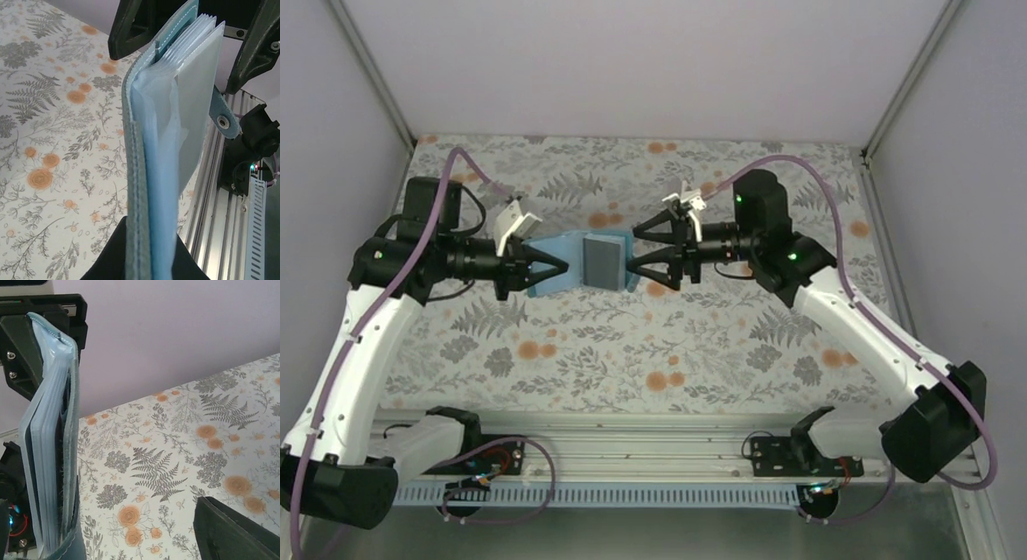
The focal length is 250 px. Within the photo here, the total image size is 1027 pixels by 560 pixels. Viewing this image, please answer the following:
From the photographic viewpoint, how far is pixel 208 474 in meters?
0.490

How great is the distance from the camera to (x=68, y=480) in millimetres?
88

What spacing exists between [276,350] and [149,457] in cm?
52.2

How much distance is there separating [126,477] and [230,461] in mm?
201

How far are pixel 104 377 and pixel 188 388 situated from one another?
23.4cm

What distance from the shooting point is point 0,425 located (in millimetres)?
723

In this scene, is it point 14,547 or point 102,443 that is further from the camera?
point 102,443

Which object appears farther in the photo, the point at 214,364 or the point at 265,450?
the point at 214,364

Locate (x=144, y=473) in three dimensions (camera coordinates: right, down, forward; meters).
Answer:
(0.007, 0.110, 0.520)

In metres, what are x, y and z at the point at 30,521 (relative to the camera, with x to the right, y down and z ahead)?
(-0.213, 0.199, 0.459)

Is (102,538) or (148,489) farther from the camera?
(148,489)

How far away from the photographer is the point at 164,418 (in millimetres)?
640

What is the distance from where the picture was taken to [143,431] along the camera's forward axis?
0.619 m

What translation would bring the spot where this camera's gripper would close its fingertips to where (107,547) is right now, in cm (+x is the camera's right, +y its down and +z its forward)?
(-4.1, 18.0, 32.2)

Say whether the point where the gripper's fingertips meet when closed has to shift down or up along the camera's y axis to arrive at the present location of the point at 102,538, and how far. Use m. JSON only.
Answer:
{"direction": "down", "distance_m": 0.172}

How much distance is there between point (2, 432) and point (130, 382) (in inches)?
17.11

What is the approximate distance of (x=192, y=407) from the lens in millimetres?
649

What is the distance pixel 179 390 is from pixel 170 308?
0.694ft

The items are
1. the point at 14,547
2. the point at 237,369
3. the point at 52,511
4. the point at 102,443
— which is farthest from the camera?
the point at 237,369

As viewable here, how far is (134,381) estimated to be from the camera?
73.8 centimetres

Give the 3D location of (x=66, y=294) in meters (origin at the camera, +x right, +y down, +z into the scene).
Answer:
(-0.063, -0.106, 0.205)

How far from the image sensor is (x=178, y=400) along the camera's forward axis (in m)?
0.680

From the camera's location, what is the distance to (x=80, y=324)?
0.217 meters

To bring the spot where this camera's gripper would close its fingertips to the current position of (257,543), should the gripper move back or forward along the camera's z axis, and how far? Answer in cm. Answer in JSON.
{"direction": "back", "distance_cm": 2.9}

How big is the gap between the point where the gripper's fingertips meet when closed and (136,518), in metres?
0.380

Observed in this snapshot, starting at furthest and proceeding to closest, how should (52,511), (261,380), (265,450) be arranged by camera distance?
(261,380) → (265,450) → (52,511)

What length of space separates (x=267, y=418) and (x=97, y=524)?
1.351ft
